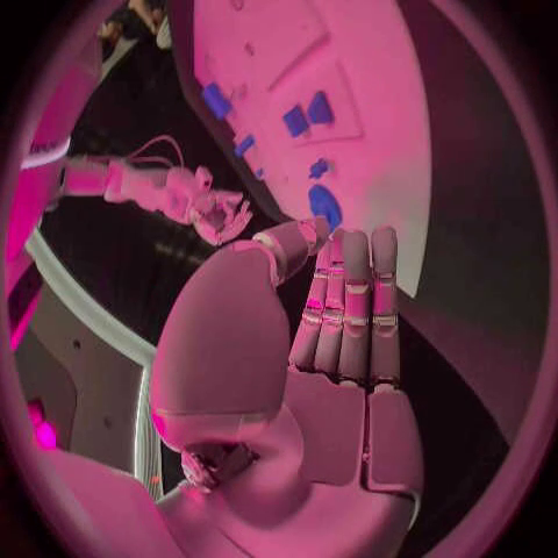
**How long would a straight line from point 401,147 to point 298,127 be in centimeters? Use a full sentence.**
Between point 401,147 and point 298,127, the distance is 9.6 centimeters.

**What is the depth value of point 298,129 in centimeters? Use a full sentence.**
Measured from the camera, point 298,129 is 12.7 centimeters away.

**Give the depth of point 360,163 relative to the camera. [centimeters] Use a full sentence.**
From where the picture was taken, point 360,163 is about 11.9 centimeters away.

**Of point 298,127 and point 314,112, is the latter farther from the camera?**
No.

